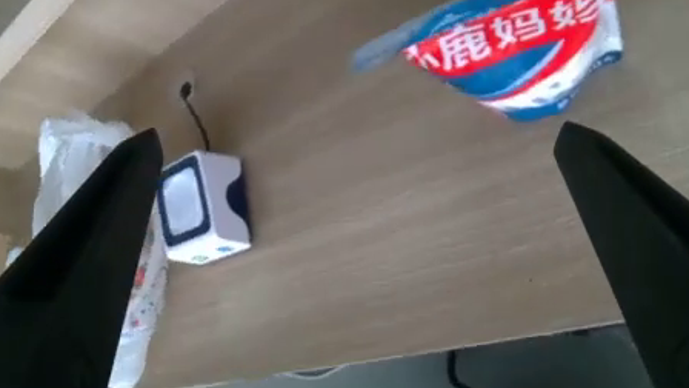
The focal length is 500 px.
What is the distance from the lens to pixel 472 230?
43.2cm

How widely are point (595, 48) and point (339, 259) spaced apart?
0.290 meters

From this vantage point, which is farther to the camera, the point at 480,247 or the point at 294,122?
the point at 294,122

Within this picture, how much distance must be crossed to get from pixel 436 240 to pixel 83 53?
23.80 inches

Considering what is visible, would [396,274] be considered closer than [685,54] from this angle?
No

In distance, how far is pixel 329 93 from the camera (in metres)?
0.554

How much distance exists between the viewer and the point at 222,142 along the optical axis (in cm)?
65.1

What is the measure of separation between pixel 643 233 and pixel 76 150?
774mm

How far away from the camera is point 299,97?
0.581 m

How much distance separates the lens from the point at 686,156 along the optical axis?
356 millimetres

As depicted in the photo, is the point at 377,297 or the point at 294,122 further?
the point at 294,122

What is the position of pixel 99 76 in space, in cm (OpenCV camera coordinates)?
(-40.1, -19.3, 78.9)

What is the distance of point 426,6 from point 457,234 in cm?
22.9

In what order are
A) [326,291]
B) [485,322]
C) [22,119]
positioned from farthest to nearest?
[22,119] → [326,291] → [485,322]

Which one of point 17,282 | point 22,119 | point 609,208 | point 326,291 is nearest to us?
point 17,282

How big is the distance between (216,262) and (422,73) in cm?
33.3

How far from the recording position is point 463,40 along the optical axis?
1.109ft

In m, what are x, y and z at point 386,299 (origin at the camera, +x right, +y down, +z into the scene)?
(0.038, 0.096, 0.469)

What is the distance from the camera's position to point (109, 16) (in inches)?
26.09

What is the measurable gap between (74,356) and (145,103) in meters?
0.786

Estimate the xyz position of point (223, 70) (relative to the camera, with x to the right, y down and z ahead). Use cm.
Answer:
(-16.8, -17.3, 68.3)

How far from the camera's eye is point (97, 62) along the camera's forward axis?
2.472 feet

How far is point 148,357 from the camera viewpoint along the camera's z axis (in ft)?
2.172
